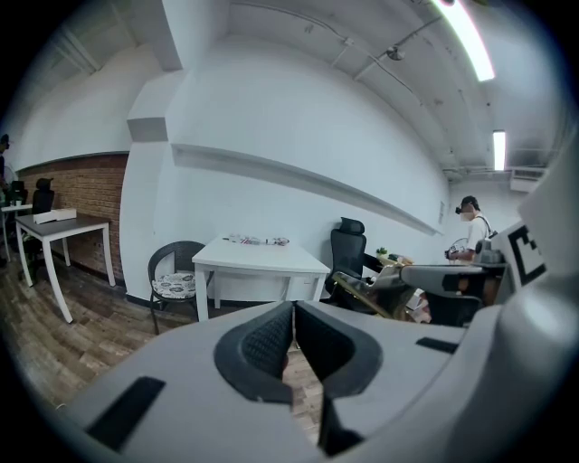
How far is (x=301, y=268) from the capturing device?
0.793 m

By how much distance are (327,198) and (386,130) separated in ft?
4.666

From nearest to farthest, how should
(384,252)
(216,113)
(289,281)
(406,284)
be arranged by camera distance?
(406,284)
(216,113)
(289,281)
(384,252)

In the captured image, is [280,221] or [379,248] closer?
[280,221]

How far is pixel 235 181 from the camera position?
1.138m

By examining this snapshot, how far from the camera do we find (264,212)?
4.144 feet

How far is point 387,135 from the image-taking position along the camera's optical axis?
1.434m

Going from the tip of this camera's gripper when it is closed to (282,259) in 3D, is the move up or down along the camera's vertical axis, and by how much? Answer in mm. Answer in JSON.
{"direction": "down", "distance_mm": 129}

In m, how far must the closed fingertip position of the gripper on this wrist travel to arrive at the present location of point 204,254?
0.755

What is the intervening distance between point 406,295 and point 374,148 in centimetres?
188.7

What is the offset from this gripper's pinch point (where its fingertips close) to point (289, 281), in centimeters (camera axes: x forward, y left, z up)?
(127.0, 2.0, -47.2)

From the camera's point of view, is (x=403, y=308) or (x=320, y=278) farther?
(x=320, y=278)

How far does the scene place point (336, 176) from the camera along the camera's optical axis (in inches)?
49.74

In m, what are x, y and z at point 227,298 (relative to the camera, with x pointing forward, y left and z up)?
(1.254, 0.656, -0.697)

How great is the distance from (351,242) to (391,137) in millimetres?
1672

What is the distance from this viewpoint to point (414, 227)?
7.036ft

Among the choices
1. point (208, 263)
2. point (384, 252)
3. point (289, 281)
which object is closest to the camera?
point (208, 263)

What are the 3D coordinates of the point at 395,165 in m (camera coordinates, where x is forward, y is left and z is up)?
(1.543, -1.481, 0.932)

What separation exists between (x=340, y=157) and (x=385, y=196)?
831mm

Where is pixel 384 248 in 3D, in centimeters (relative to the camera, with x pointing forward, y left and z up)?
(184.7, -142.1, -25.4)

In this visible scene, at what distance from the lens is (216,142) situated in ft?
2.937

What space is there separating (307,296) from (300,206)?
3.397 feet

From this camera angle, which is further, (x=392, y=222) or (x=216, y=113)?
(x=392, y=222)

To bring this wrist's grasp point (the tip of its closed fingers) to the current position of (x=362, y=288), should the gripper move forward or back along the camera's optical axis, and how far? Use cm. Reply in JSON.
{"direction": "forward", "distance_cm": 8.3}

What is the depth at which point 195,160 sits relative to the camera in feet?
3.261

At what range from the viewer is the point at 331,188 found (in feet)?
4.721

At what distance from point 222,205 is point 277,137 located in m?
0.768
